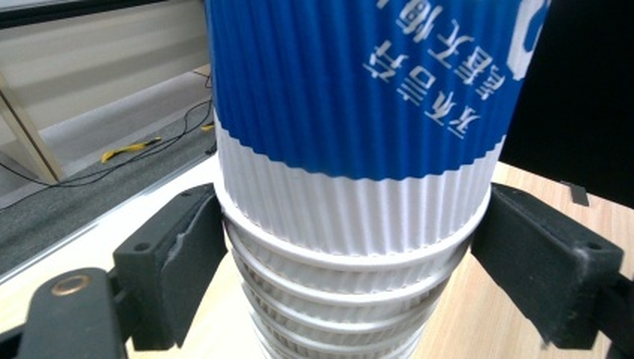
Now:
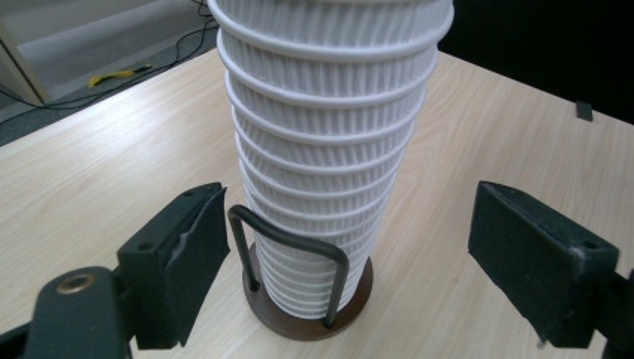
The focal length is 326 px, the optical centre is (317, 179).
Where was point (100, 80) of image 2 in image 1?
[113, 154]
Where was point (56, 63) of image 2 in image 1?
[71, 141]
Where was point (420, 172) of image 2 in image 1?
hidden
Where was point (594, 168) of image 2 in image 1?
hidden
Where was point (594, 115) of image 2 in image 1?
[589, 200]
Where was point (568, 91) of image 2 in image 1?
[562, 171]
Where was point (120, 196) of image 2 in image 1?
hidden
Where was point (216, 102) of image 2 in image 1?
hidden
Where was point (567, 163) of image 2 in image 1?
hidden
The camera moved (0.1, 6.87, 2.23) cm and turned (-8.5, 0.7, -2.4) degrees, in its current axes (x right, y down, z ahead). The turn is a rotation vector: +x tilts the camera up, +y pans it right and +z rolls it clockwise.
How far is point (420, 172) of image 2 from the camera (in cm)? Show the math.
Match in image 1: hidden, so can't triangulate
Depth by eye ≈ 37.0 cm
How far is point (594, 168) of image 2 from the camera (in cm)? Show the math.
Match in image 1: hidden, so can't triangulate
Depth by eye ≈ 40.0 cm
